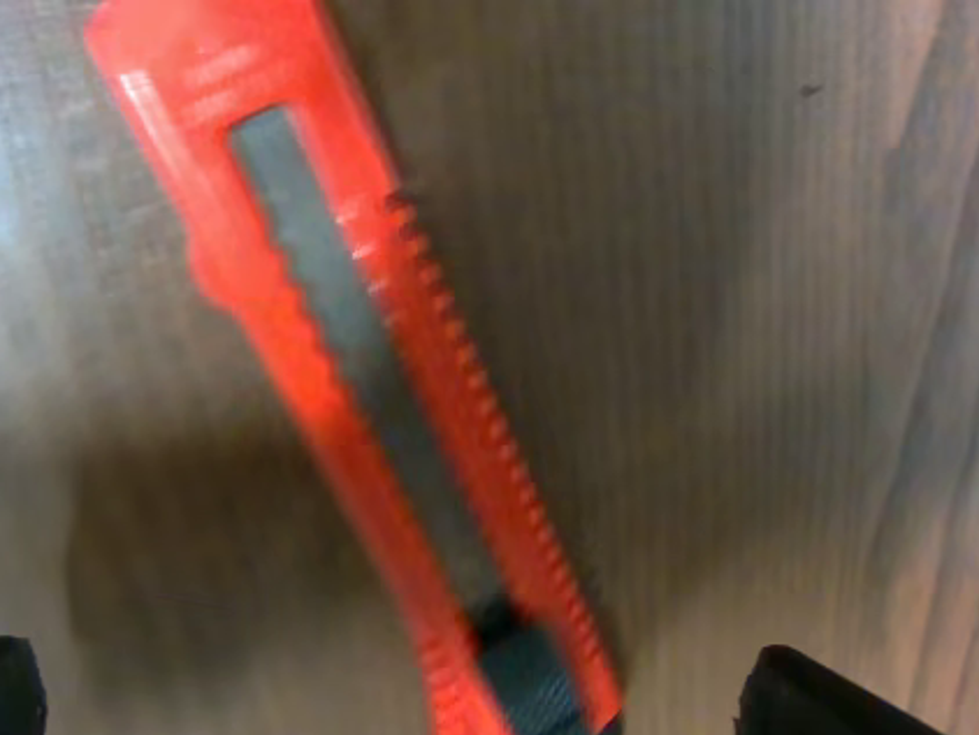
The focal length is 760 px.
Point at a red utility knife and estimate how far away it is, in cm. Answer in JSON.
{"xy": [223, 68], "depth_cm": 8.2}
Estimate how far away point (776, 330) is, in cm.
12.5
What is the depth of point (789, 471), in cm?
13.7
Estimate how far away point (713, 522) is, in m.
0.136
